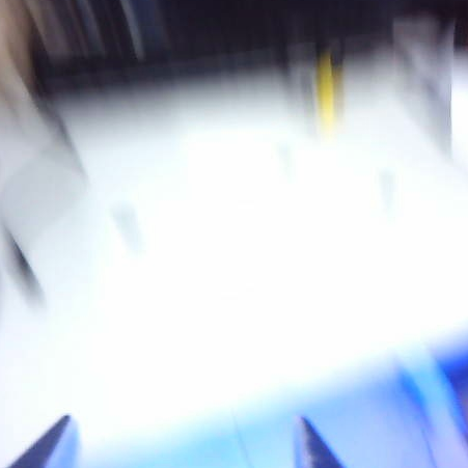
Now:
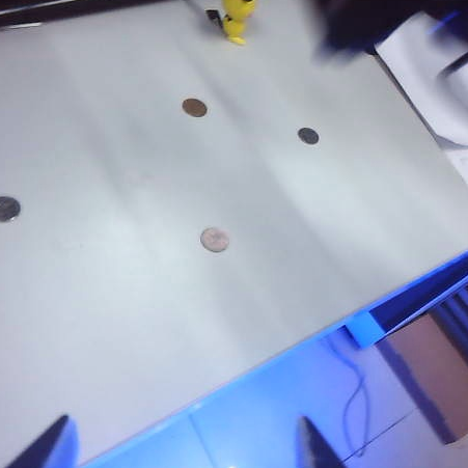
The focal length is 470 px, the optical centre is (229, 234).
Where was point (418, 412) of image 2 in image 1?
out of view
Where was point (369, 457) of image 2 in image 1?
out of view
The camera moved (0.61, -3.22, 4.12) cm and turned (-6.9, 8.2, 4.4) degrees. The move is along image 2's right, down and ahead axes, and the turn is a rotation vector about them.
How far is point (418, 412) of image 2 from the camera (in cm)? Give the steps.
Match in image 1: out of view, so can't triangulate
Depth by eye ≈ 118.0 cm
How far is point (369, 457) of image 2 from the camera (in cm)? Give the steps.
Match in image 1: out of view, so can't triangulate
Depth by eye ≈ 108.5 cm
